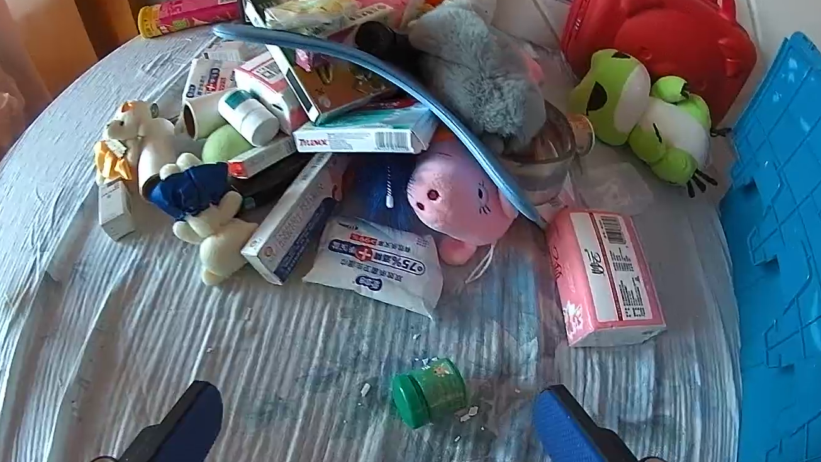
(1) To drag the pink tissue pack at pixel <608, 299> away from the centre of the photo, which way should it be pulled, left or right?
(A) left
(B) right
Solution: (B) right
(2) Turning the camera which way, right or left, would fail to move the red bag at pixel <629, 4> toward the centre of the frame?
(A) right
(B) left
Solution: (B) left
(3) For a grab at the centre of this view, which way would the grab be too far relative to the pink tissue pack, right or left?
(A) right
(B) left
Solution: (B) left
